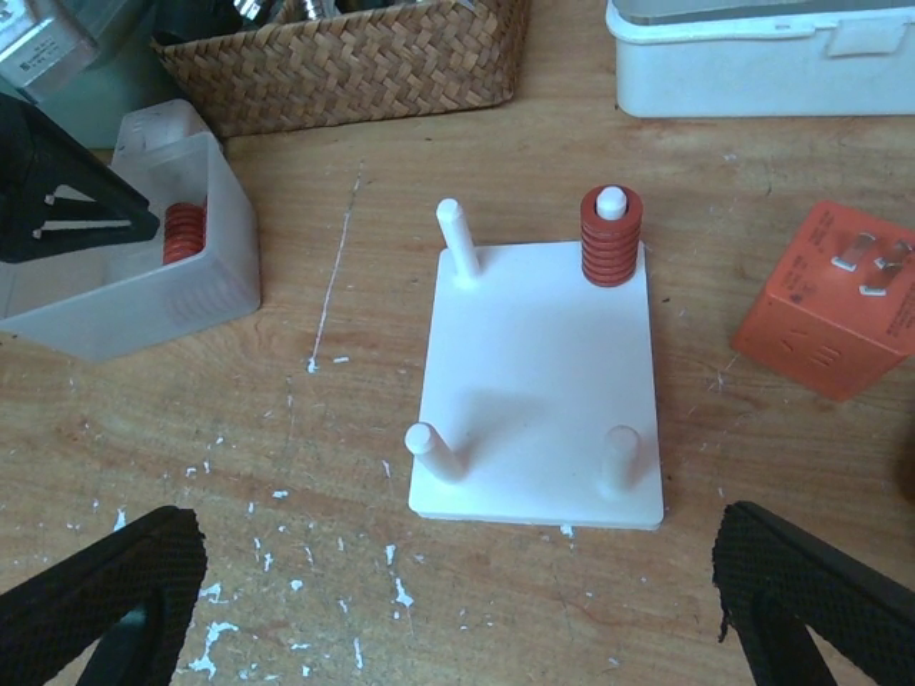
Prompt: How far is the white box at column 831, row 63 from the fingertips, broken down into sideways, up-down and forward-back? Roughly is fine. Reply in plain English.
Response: Looks like 208 mm to the right, 72 mm up and 282 mm forward.

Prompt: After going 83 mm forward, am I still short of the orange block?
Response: Yes.

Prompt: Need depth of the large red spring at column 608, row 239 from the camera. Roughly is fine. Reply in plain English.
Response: It's roughly 269 mm from the lens.

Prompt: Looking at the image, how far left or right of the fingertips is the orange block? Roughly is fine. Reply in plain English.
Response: Something like 153 mm to the right.

